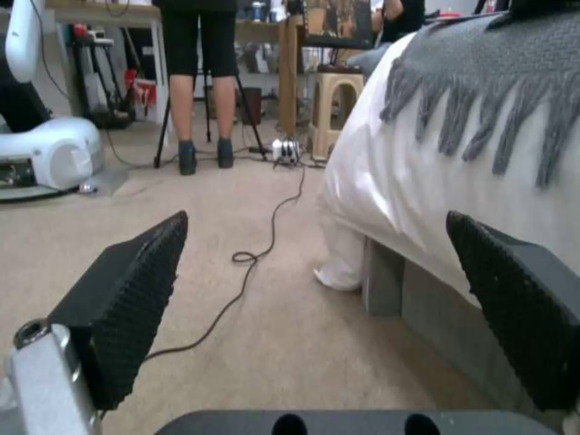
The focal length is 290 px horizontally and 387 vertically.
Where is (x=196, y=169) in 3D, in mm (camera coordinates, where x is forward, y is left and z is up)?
(1832, 580, 202)

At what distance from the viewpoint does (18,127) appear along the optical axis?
1.404 meters

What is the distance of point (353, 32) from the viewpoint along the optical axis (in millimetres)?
1948

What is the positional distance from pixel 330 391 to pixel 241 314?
1.006 feet

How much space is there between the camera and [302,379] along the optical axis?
652mm

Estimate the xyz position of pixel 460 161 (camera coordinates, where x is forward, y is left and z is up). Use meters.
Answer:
(0.474, -0.273, 0.062)

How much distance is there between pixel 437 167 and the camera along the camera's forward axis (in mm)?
516

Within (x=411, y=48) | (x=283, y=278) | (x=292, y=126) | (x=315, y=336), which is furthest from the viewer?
(x=292, y=126)

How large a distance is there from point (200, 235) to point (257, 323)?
50.1 cm

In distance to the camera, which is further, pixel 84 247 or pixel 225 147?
pixel 225 147

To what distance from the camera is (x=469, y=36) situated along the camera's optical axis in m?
0.495

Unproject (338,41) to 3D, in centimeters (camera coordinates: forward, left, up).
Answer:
(191.2, -31.3, 82.8)

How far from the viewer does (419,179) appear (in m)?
0.552

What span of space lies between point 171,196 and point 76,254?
50.6cm

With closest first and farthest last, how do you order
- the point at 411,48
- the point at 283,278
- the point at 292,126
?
the point at 411,48, the point at 283,278, the point at 292,126

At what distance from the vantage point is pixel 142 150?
2.114 m

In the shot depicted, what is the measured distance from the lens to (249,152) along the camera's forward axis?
2.141m

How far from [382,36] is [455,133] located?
198.8 centimetres

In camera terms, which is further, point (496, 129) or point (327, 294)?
point (327, 294)

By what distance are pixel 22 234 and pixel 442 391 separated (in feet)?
4.864

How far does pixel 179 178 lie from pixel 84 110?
1.387 metres

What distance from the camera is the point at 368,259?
0.798m

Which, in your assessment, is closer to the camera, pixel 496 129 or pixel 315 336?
pixel 496 129
